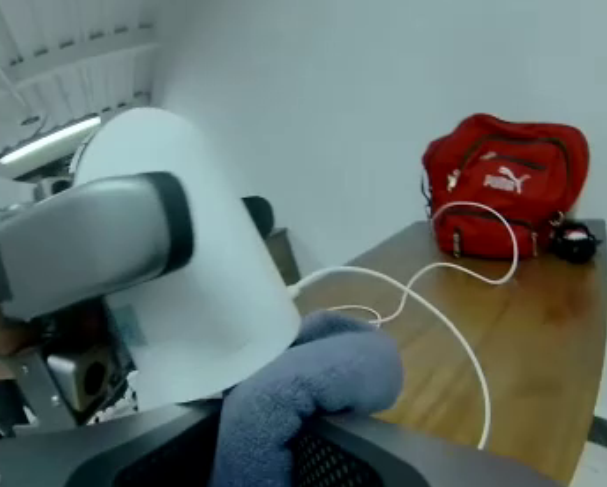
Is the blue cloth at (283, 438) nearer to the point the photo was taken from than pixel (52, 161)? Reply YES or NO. YES.
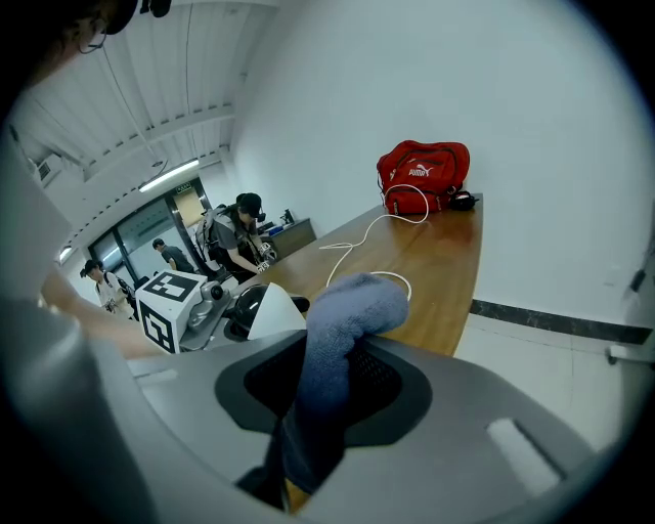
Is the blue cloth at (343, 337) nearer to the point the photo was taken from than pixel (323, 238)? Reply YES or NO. YES.
